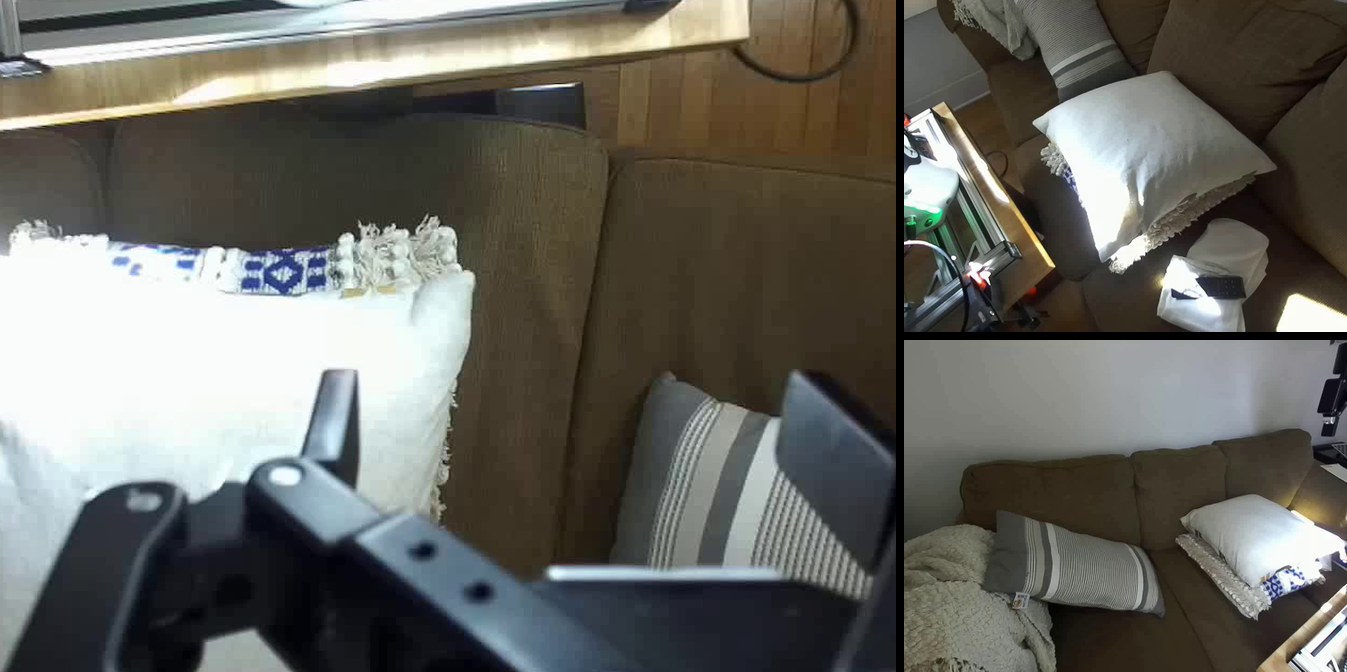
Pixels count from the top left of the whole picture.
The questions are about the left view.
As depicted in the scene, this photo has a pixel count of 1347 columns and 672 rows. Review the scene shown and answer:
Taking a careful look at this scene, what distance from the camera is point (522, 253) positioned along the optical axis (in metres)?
0.848

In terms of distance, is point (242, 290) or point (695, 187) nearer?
point (242, 290)

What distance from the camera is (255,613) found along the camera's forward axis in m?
0.116

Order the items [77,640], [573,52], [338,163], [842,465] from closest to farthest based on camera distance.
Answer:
1. [77,640]
2. [842,465]
3. [573,52]
4. [338,163]

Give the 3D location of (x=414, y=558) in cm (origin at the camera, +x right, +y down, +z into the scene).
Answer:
(-0.4, 2.6, 9.1)

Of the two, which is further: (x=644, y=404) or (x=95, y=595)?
(x=644, y=404)

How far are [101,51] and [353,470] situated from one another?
0.520m

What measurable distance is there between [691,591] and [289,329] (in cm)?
54.5

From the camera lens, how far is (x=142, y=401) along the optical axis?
22.88 inches

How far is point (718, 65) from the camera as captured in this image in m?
1.296

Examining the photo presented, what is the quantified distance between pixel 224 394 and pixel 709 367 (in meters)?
0.553

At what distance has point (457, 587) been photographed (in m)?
0.086

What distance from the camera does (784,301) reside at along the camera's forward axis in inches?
34.66

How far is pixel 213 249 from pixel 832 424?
70.4cm

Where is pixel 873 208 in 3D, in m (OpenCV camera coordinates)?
(0.460, -0.138, 0.863)

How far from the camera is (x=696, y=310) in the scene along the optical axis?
0.880 m

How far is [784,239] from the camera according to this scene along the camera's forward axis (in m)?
0.867
